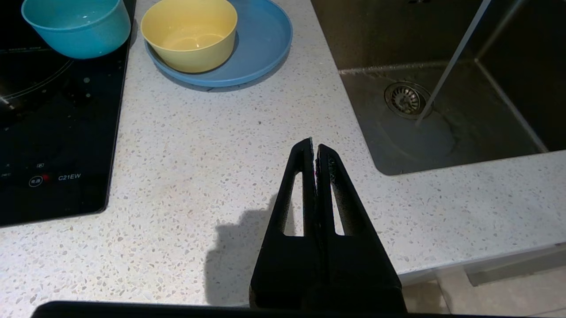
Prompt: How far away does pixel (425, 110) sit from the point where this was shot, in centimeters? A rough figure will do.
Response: 63 cm

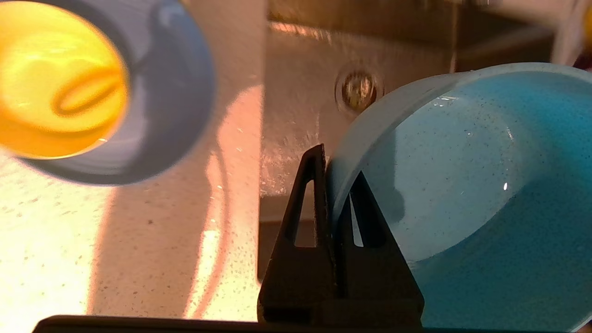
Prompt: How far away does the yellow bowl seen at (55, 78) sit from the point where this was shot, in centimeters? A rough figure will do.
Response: 25 cm

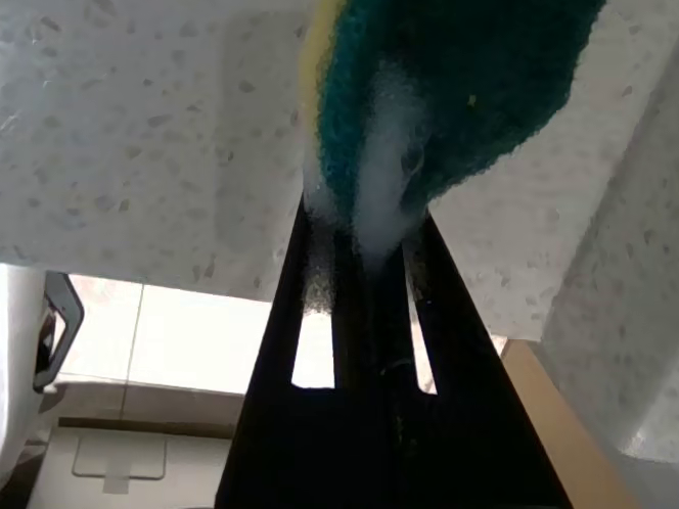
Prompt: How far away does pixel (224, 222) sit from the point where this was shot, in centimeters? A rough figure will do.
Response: 16 cm

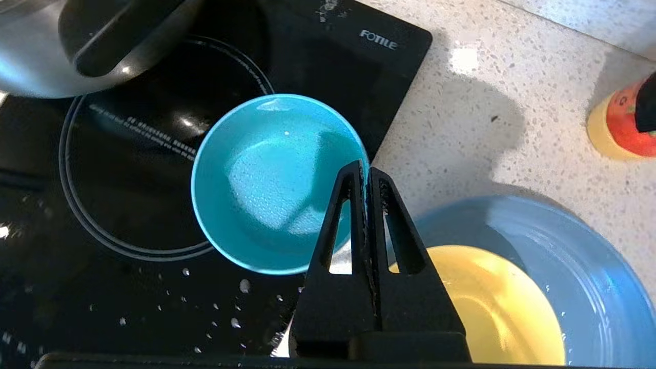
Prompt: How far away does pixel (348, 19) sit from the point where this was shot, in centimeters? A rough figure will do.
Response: 25 cm

